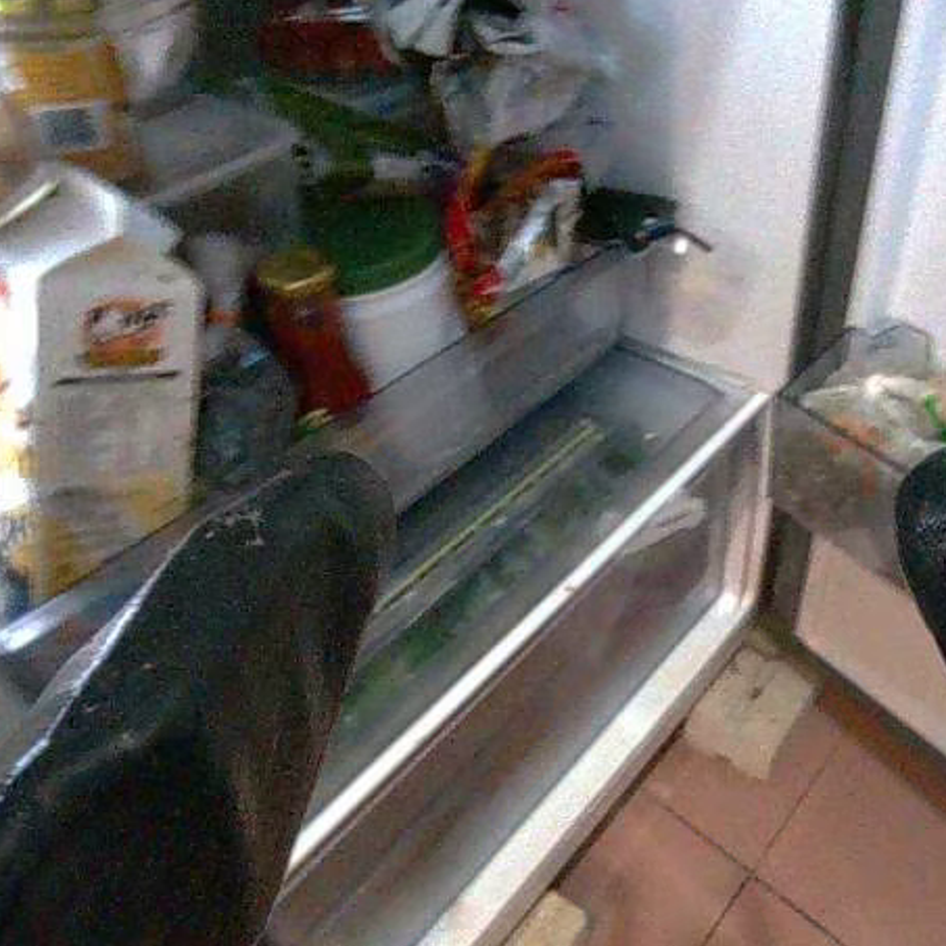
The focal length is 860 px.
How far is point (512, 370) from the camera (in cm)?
61.6
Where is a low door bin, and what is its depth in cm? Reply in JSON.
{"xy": [886, 410], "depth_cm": 48.9}
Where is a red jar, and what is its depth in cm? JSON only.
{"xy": [310, 337], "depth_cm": 47.4}
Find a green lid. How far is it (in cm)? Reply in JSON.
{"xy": [385, 241], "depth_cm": 50.5}
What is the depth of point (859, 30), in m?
0.462
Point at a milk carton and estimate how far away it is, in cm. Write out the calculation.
Position in the image: (78, 401)
Edge pixels: (83, 172), (103, 562)
Apparent size = √((103 − 83)² + (562 − 172)²) = 391 px
Actual size ≈ 18.4 cm
Distance from the camera = focal length × actual size / apparent size = 860 × 18.4 / 391 = 40.5 cm
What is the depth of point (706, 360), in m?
0.683
